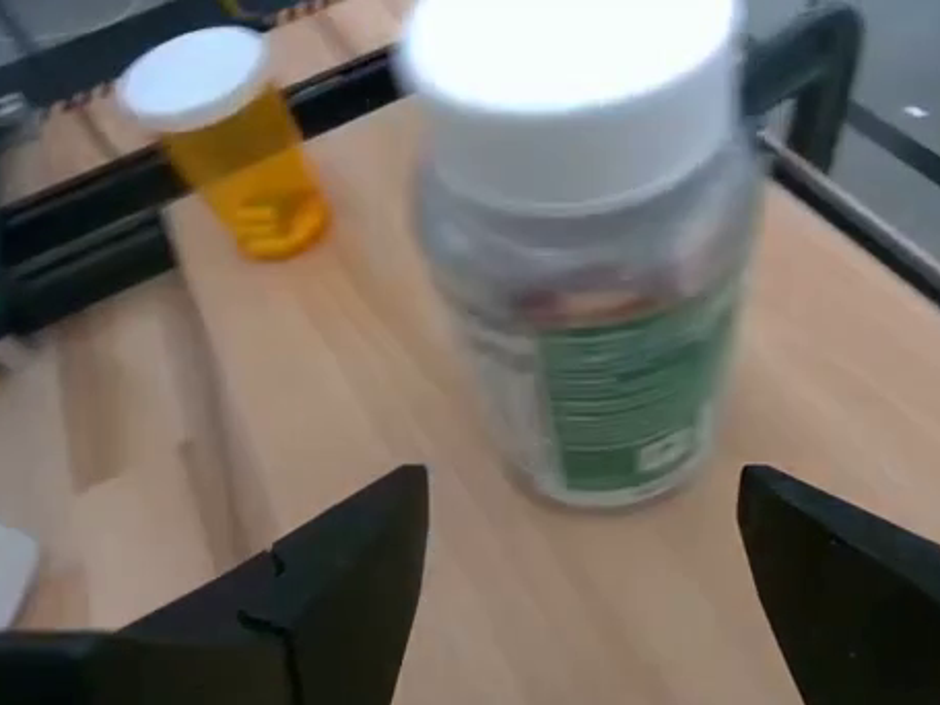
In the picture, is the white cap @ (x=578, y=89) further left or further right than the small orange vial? right
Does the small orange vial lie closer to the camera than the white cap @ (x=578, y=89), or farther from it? farther
